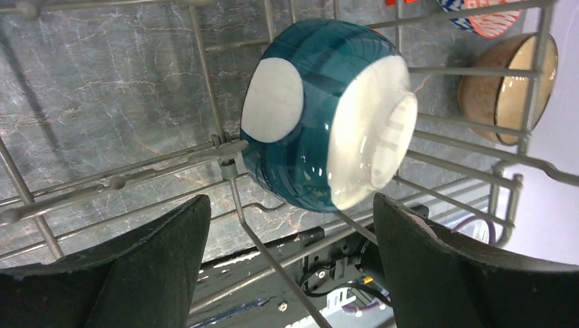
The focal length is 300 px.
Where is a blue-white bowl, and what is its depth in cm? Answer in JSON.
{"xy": [330, 106], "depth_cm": 12.9}
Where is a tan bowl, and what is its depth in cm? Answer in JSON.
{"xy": [491, 95], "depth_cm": 31.6}
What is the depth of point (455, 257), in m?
0.073
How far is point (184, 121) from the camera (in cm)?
22.1
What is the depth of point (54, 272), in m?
0.057
